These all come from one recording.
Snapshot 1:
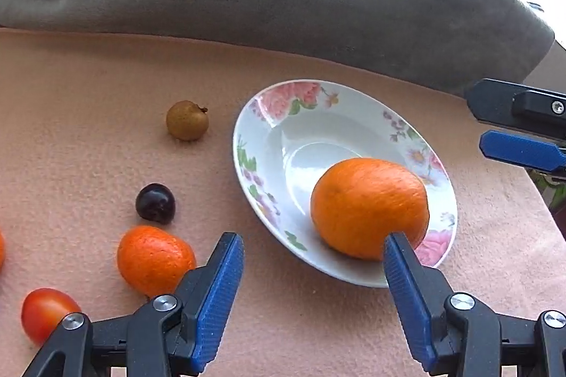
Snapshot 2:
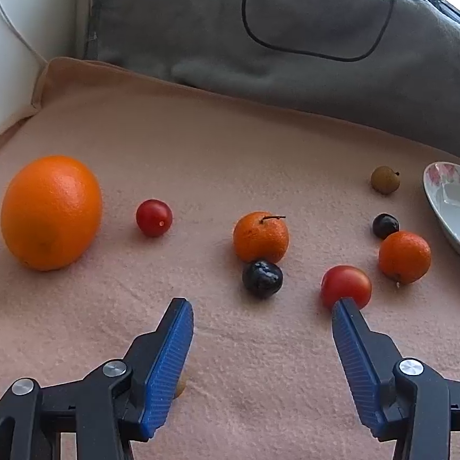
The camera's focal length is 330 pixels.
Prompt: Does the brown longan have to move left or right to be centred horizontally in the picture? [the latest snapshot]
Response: left

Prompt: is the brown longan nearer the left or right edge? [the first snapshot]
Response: left

